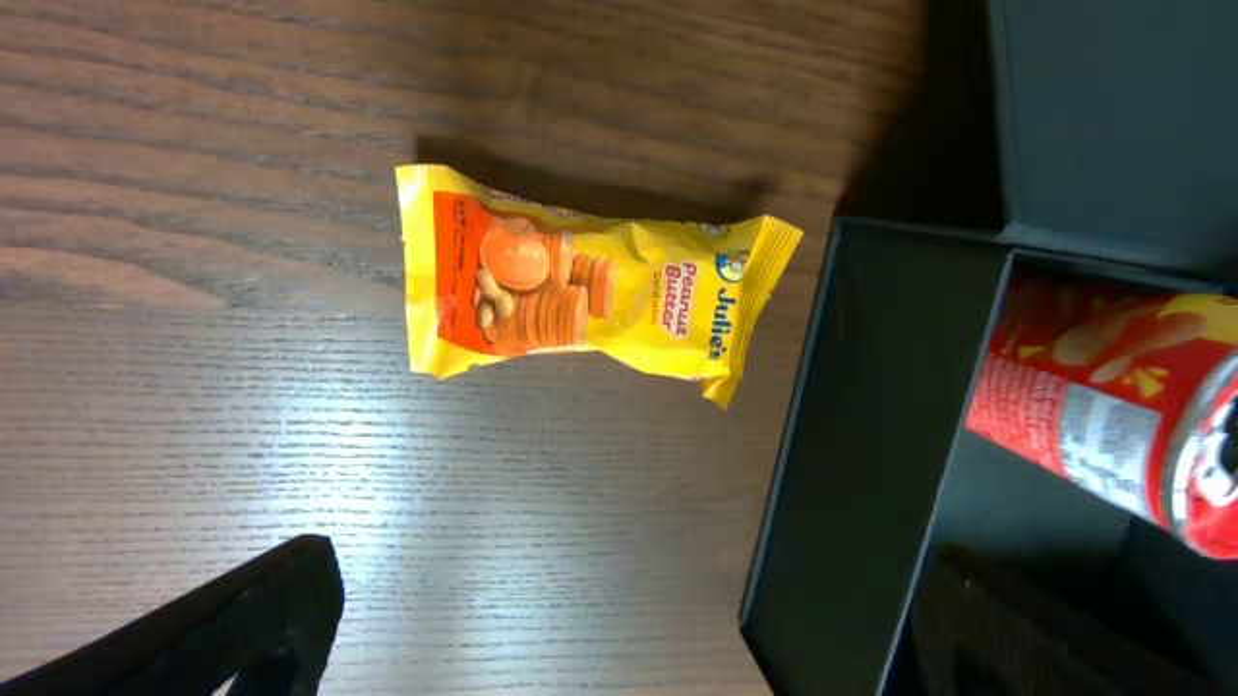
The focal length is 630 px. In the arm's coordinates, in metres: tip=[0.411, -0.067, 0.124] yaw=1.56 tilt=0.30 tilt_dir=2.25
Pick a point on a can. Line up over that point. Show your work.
Can: at (1107, 385)
Going straight down, the gripper lands at: (529, 346)
Error right in the image: about 0.164 m
Error up in the image: about -0.001 m
Image right, in the arm's axes = (cos(yaw), sin(yaw)) = (cos(1.56), sin(1.56)) = (0.011, 1.000)
Image up, in the arm's axes = (-sin(yaw), cos(yaw)) = (-1.000, 0.011)
Move = error right * image right + error up * image up = 0.164 * (0.011, 1.000) + (-0.001) * (-1.000, 0.011) = (0.003, 0.164) m
Goal = tip + move = (0.411, -0.067) + (0.003, 0.164) = (0.414, 0.097) m
Length of the move = sqrt(0.003^2 + 0.164^2) = 0.164 m
Lined up before the move (within 0.02 m)? 0.164 >= 0.02, so no
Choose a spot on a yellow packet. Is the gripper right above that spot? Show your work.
Yellow packet: at (538, 279)
Going straight down, the gripper lands at: (529, 346)
Error right in the image: about 0.000 m
Error up in the image: about 0.028 m
Image right, in the arm's axes = (cos(yaw), sin(yaw)) = (cos(1.56), sin(1.56)) = (0.011, 1.000)
Image up, in the arm's axes = (-sin(yaw), cos(yaw)) = (-1.000, 0.011)
Move = error right * image right + error up * image up = 0.000 * (0.011, 1.000) + 0.028 * (-1.000, 0.011) = (-0.028, 0.000) m
Goal = tip + move = (0.411, -0.067) + (-0.028, 0.000) = (0.383, -0.067) m
Length of the move = sqrt((-0.028)^2 + 0.000^2) = 0.028 m
Lined up (within 0.02 m)? 0.028 >= 0.02, so no
